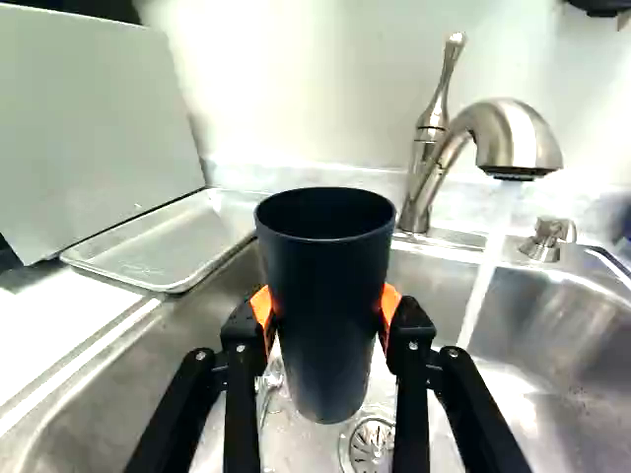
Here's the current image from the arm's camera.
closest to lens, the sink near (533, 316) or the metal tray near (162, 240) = sink
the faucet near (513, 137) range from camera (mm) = 158
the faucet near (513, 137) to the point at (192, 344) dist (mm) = 400
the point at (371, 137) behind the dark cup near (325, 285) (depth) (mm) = 348
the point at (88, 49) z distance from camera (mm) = 312
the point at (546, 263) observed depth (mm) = 346
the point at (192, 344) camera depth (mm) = 314
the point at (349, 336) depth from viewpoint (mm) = 134
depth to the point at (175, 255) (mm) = 369
